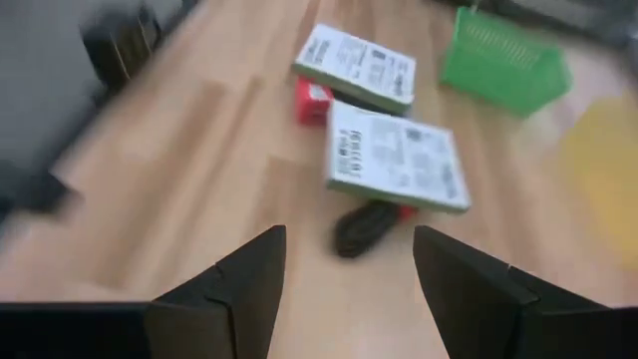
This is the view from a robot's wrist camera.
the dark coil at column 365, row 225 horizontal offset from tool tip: right by 2.2 centimeters
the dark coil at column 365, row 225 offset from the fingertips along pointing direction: 12.0 centimeters
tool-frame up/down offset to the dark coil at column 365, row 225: down by 6.0 centimeters
